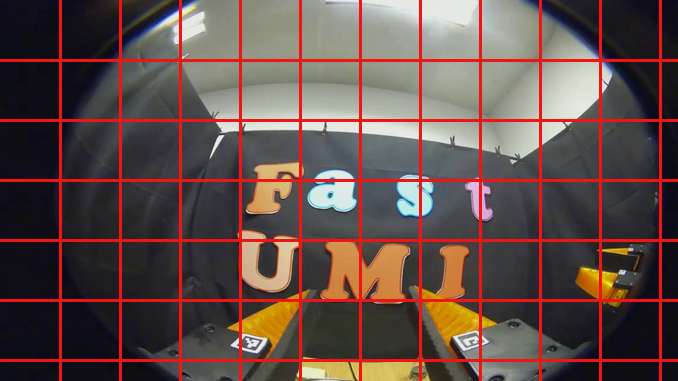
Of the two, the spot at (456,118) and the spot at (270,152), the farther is the spot at (456,118).
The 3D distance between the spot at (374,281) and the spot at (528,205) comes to 88.2 centimetres.
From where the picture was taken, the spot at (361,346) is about 58.3 centimetres away.
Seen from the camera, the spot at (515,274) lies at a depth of 58.2 centimetres.
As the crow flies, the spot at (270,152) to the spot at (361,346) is 116.5 centimetres.
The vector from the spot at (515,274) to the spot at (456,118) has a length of 199.9 centimetres.
